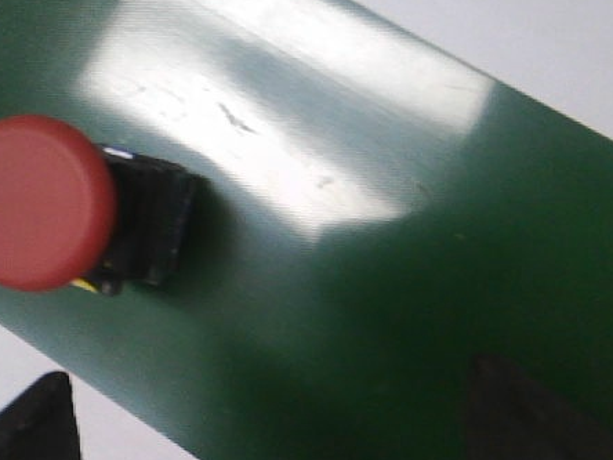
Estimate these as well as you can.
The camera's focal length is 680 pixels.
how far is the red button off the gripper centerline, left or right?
Left by 0.053 metres.
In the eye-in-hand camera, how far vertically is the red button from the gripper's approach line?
Up by 0.027 metres.
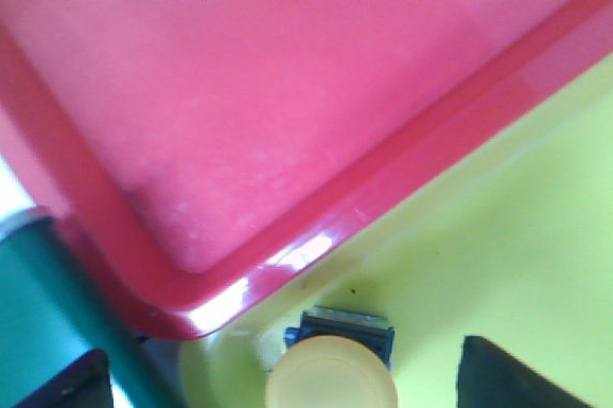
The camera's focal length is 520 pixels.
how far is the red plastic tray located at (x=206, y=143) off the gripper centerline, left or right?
Left by 0.036 metres.
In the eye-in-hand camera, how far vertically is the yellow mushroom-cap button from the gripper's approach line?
Down by 0.024 metres.
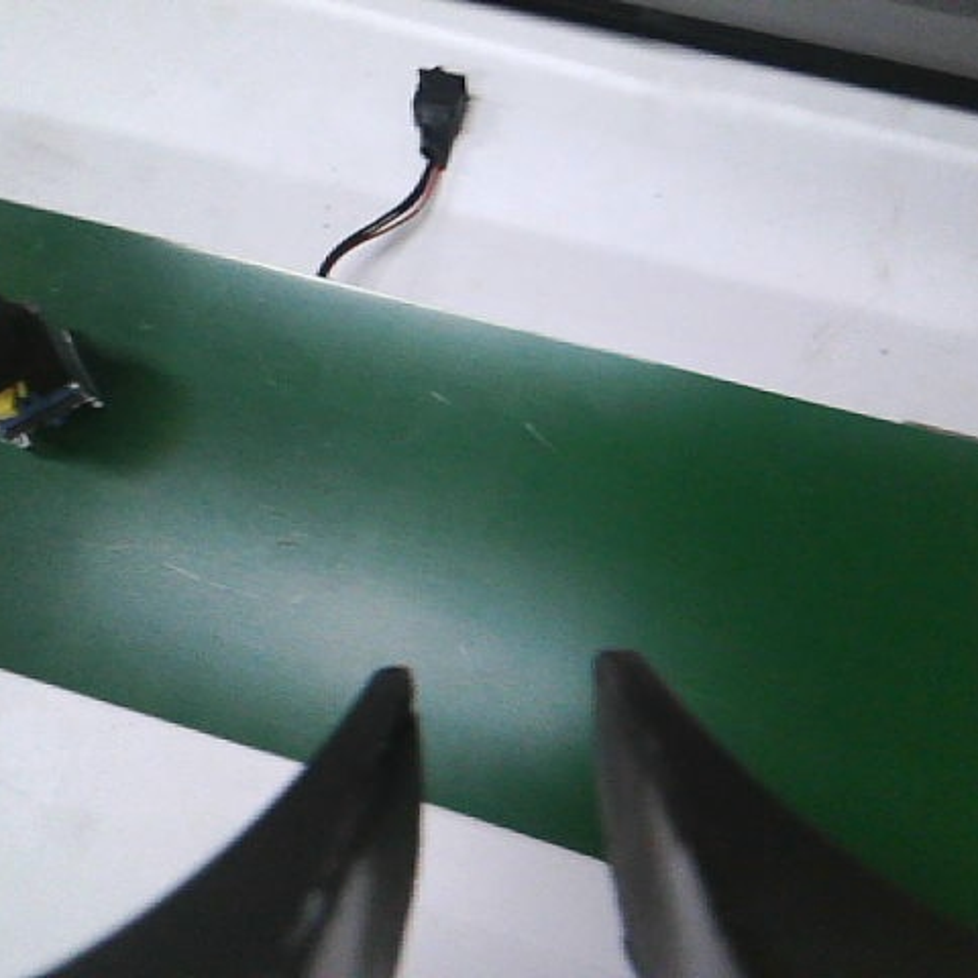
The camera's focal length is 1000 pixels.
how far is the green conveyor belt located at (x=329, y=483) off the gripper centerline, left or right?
Left by 0.057 metres.
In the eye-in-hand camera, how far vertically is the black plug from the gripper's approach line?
Up by 0.070 metres.
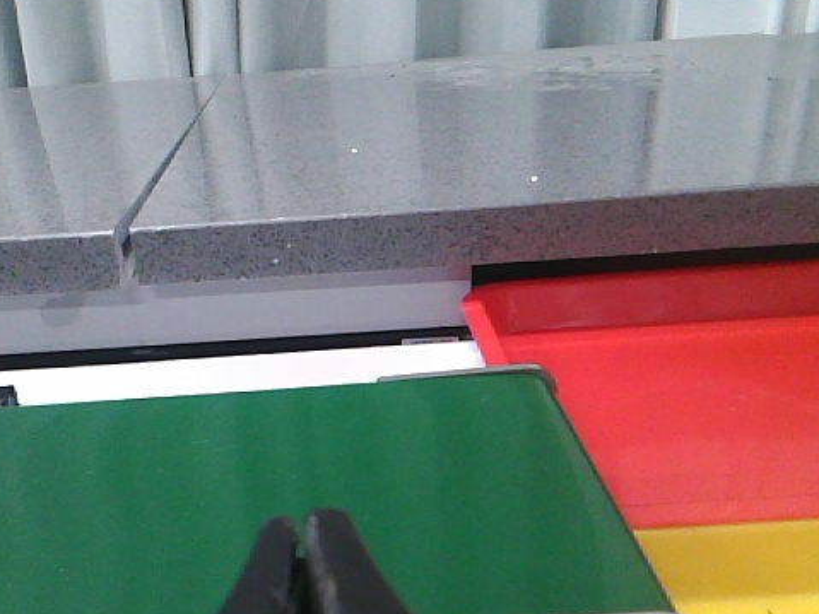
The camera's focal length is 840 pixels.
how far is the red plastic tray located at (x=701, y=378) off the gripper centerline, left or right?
Right by 0.230 metres.
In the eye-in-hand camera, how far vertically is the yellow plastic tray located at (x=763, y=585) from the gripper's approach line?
Down by 0.132 metres.
